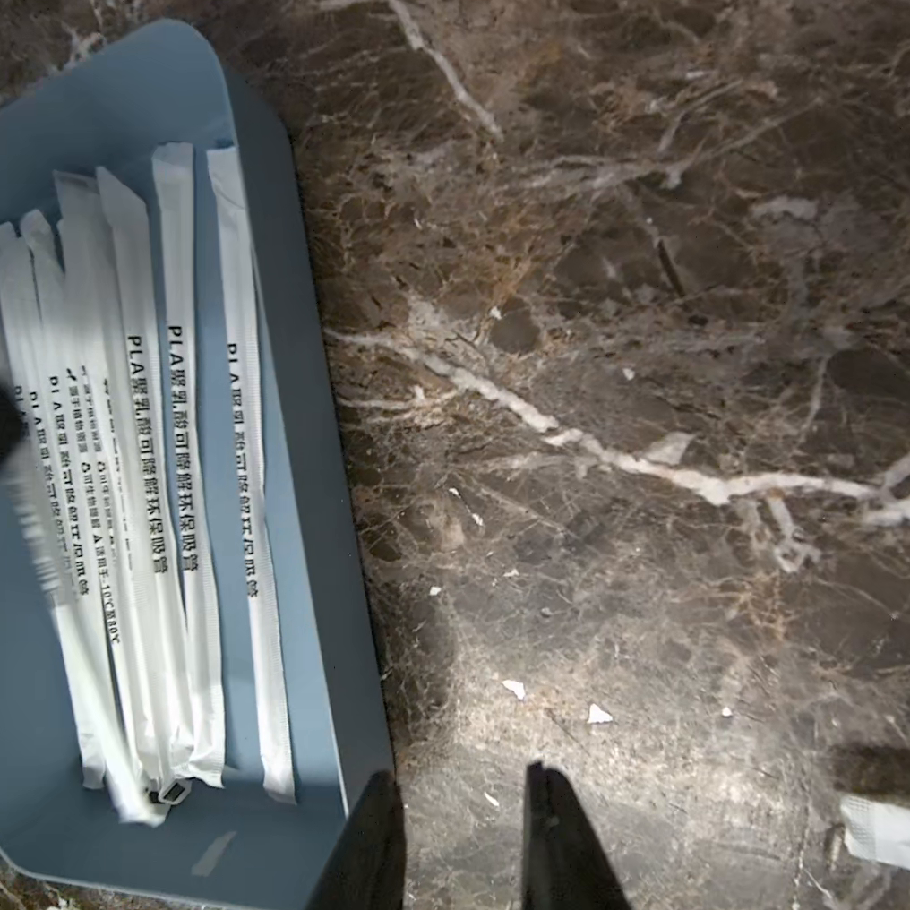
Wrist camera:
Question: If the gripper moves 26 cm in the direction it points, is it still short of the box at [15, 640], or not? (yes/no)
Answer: no

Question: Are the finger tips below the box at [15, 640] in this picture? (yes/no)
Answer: yes

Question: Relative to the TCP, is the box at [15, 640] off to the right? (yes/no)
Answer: no

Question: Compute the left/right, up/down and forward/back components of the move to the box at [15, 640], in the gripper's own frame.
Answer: 19.7 cm to the left, then 10.2 cm down, then 13.9 cm forward

